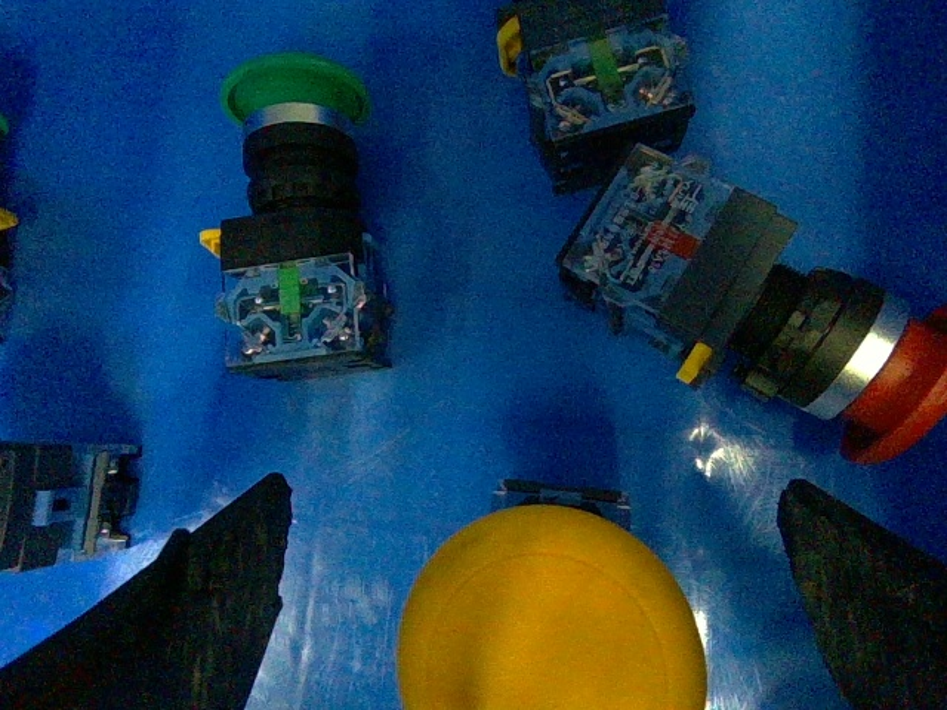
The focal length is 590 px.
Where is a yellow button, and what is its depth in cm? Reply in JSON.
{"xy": [551, 620], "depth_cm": 7.1}
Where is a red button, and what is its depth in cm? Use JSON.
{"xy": [906, 386], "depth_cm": 10.9}
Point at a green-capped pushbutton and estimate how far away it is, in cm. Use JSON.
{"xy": [296, 96], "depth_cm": 14.6}
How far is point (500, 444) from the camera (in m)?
0.15
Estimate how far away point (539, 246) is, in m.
0.16
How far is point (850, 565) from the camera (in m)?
0.08
